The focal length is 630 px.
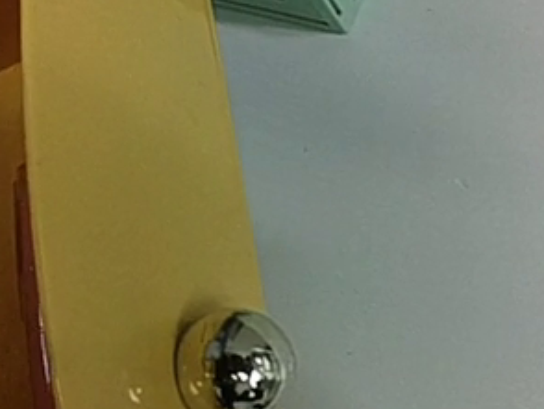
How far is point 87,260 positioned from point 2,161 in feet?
0.368

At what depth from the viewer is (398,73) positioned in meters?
0.251

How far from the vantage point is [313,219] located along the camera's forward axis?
0.841 ft

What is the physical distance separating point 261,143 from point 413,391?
0.120 metres

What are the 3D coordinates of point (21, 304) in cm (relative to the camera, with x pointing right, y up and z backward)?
(-7.6, -3.0, -17.9)

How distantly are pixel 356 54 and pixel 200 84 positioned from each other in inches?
5.04

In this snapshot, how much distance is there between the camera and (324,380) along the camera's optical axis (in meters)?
0.247

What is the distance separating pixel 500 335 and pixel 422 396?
0.126 ft

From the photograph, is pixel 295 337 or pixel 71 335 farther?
pixel 295 337

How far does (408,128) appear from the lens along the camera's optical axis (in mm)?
247

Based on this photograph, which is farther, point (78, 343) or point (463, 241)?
point (463, 241)

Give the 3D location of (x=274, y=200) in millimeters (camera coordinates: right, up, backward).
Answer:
(1, 2, -263)

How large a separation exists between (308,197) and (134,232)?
0.503 feet

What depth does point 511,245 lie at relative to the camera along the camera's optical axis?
8.95 inches

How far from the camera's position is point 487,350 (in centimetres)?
22.6

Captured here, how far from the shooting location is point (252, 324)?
11.3cm

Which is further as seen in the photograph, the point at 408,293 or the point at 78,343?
the point at 408,293

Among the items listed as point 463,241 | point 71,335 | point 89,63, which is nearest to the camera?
point 71,335

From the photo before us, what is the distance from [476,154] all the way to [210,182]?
0.135m

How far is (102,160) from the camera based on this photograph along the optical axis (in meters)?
0.107

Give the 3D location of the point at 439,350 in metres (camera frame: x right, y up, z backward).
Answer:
(0.064, -0.056, -0.232)

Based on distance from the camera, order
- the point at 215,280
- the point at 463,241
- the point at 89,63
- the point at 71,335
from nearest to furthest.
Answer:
the point at 71,335, the point at 89,63, the point at 215,280, the point at 463,241

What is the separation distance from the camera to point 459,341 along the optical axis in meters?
0.230
